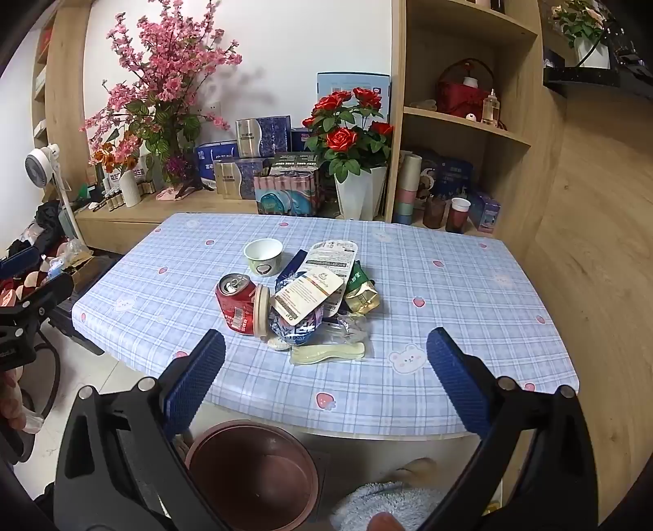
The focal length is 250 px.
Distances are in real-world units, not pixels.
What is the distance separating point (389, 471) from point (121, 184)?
67.16 inches

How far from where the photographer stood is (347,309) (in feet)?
1.44

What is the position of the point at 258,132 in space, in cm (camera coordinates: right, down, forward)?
(-26.2, -49.2, 84.7)

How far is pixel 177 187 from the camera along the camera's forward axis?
42.66 inches

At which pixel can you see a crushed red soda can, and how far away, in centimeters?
[236,302], 36.8 centimeters

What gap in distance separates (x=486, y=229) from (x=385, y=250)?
46.1 centimetres

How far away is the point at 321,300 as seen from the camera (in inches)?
15.29

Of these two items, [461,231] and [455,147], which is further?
[455,147]

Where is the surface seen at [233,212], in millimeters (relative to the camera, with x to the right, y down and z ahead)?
(-351, -185, 890)

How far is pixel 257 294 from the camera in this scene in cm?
37.2

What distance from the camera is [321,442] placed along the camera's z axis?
64.4cm

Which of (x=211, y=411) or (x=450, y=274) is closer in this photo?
(x=450, y=274)

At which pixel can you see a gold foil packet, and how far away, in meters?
(363, 300), 0.429 meters

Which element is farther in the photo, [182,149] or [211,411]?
[182,149]

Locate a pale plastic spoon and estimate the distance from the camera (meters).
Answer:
(327, 353), 0.376 meters

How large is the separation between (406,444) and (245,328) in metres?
0.66

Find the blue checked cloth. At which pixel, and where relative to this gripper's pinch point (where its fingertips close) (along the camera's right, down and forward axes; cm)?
[449, 286], offset (27.7, 1.9, 39.6)

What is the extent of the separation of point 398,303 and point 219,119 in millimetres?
1004

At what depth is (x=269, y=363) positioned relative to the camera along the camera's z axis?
0.37 m

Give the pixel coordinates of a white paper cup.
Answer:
(264, 255)

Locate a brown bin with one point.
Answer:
(253, 474)

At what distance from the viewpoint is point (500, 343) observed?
1.263 ft

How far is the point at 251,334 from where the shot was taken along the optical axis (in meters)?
0.41
